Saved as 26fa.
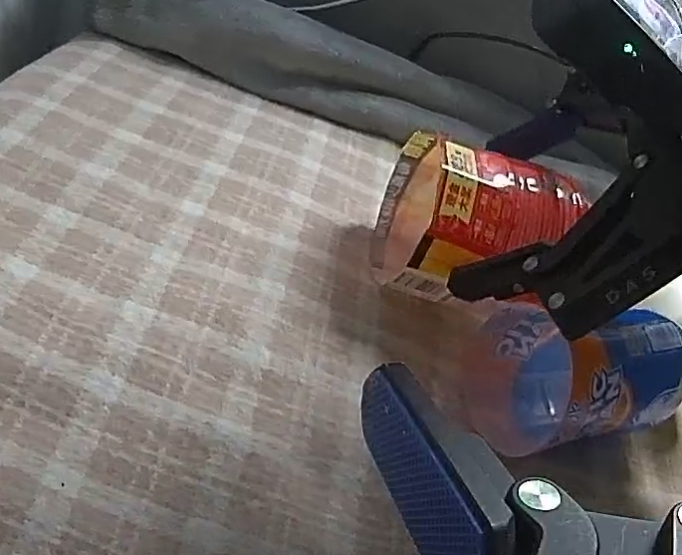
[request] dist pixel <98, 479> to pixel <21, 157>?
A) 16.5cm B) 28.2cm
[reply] A
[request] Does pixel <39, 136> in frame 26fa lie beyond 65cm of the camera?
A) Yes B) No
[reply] B
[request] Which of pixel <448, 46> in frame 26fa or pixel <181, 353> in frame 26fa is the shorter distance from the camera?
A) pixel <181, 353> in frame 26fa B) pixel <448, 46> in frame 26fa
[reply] A
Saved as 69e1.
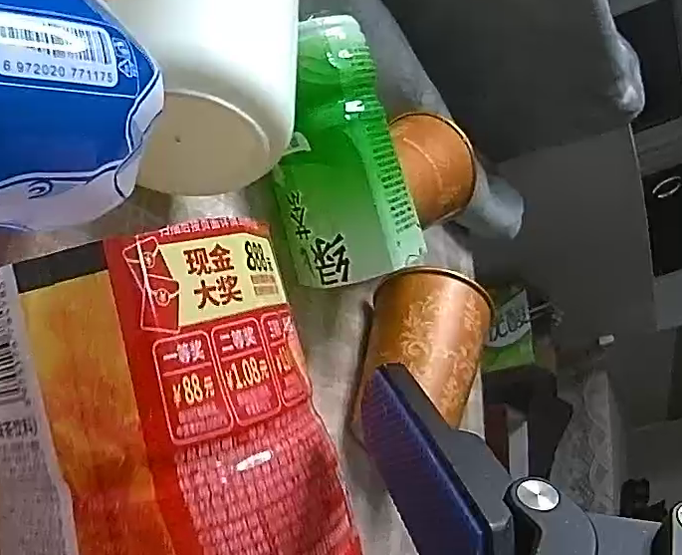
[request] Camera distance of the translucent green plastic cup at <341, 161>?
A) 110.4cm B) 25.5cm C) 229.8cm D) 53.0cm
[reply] B
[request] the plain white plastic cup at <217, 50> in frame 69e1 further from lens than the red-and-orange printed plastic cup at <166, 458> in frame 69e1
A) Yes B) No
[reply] A
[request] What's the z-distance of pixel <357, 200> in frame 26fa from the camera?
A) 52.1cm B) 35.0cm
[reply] B
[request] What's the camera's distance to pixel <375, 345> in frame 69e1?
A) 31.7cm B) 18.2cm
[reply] A
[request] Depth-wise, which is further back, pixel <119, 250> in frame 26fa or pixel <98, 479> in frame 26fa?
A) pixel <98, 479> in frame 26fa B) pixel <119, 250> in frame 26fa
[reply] B
